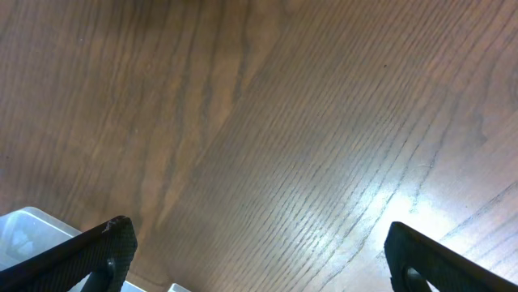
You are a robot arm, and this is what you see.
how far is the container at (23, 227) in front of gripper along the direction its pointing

130 millimeters.

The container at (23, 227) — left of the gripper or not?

Yes.

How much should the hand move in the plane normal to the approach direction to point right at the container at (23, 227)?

Left by 235 millimeters, down by 113 millimeters.

